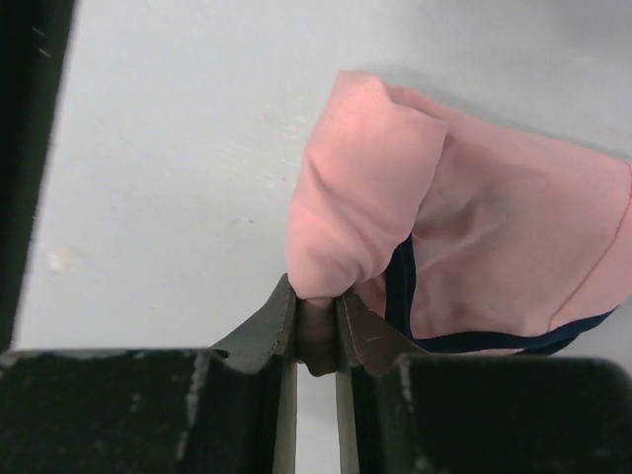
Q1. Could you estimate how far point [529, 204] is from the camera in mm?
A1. 147 mm

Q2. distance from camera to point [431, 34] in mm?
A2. 146 mm

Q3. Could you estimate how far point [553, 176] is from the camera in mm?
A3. 145 mm

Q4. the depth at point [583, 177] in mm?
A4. 144 mm

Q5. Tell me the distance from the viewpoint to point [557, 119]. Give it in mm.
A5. 146 mm

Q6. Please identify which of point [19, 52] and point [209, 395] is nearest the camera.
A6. point [209, 395]

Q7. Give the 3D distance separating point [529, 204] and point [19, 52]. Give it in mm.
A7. 232 mm

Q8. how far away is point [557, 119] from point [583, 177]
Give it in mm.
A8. 24 mm

